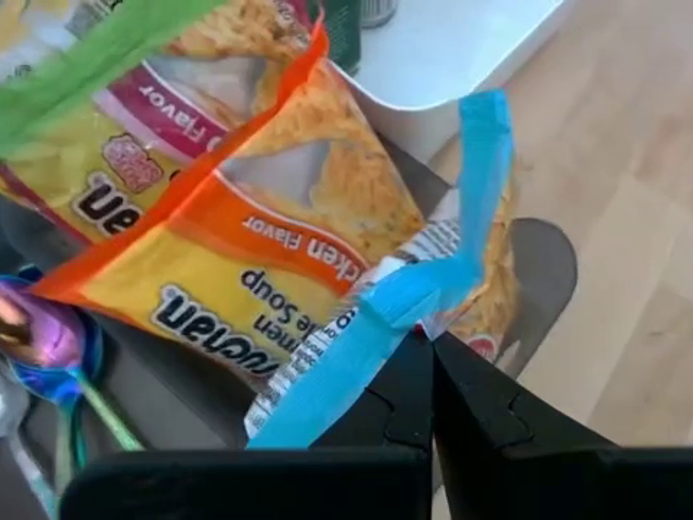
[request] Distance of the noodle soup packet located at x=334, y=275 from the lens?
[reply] roughly 0.187 m
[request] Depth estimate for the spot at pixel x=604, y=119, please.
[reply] roughly 0.283 m
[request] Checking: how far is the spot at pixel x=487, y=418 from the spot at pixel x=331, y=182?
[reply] roughly 0.123 m
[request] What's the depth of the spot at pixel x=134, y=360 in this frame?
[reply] roughly 0.251 m
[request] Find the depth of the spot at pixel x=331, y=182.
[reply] roughly 0.174 m
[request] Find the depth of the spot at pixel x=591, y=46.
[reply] roughly 0.298 m
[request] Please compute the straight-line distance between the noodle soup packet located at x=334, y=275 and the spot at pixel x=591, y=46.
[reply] roughly 0.248 m
